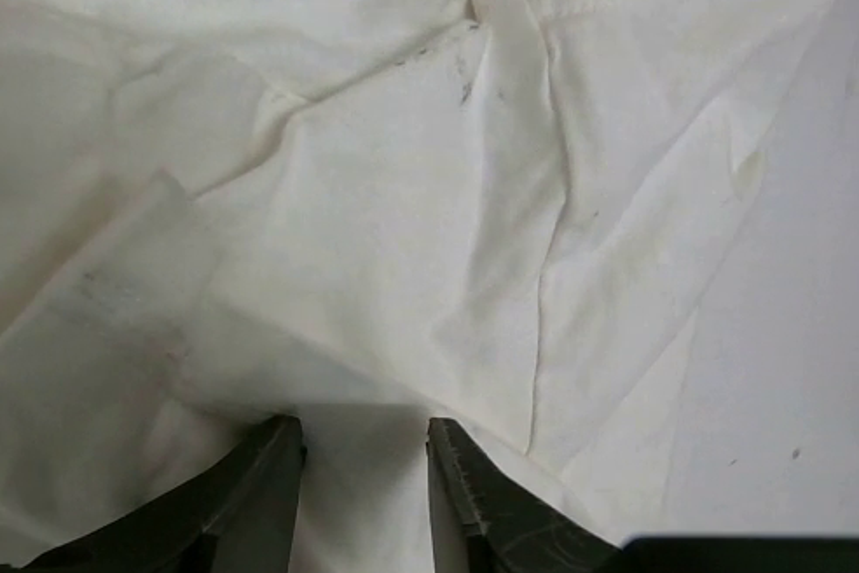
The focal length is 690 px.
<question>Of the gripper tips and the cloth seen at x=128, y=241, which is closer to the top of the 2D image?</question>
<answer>The cloth seen at x=128, y=241 is closer to the top edge than the gripper tips.</answer>
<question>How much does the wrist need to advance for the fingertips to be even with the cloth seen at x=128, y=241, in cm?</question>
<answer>0.5 centimeters in the pointing direction.</answer>
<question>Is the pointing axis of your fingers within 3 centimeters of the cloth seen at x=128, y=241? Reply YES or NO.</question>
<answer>NO</answer>
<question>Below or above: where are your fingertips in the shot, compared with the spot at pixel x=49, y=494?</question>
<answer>In the shot, the fingertips are above the spot at pixel x=49, y=494.</answer>
